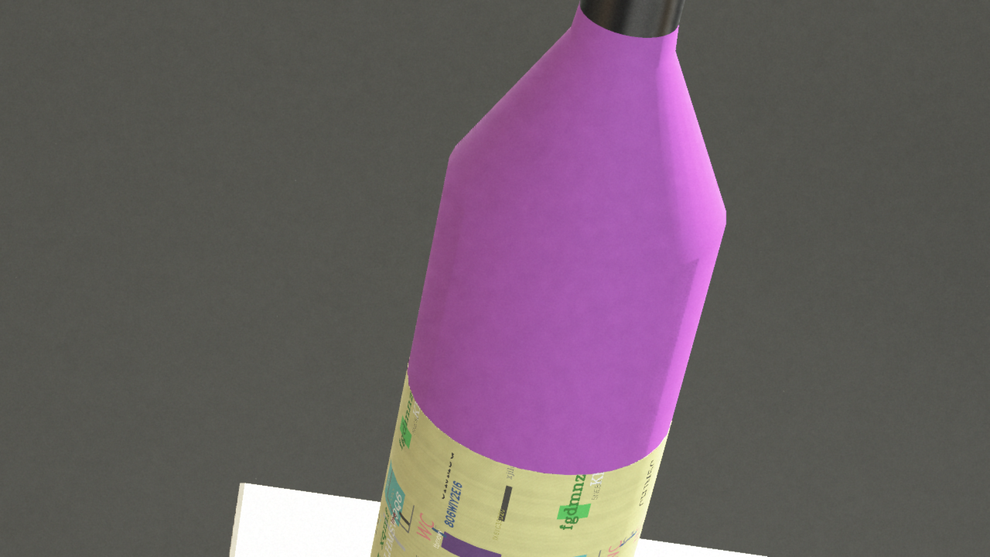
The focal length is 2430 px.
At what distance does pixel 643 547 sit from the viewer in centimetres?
98.5

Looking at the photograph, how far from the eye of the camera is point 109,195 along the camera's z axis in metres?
2.581

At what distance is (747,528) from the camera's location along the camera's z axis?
7.562 ft

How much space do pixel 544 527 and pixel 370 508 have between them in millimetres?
213

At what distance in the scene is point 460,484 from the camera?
770mm

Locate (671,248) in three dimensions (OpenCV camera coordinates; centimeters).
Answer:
(5.3, -0.9, 72.4)

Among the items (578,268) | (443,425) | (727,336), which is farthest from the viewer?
(727,336)

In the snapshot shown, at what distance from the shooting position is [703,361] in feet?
8.278

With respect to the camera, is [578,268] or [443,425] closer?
[578,268]

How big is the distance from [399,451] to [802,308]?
74.17 inches

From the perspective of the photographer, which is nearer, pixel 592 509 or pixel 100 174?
pixel 592 509

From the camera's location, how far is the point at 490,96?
2.906 metres

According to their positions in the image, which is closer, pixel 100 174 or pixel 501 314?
pixel 501 314

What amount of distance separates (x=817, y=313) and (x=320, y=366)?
1.892 ft

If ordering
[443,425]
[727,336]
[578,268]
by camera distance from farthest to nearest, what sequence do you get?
1. [727,336]
2. [443,425]
3. [578,268]

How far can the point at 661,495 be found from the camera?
7.623 feet

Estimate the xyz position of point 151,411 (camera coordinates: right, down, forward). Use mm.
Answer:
(-324, 126, 2289)

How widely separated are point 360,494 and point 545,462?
150.1 centimetres

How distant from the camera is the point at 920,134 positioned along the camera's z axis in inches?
118.99

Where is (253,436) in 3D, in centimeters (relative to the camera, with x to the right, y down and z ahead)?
(-22.7, 14.9, 228.6)

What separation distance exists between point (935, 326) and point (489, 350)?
1980mm

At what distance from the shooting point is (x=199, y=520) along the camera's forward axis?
2.173 m
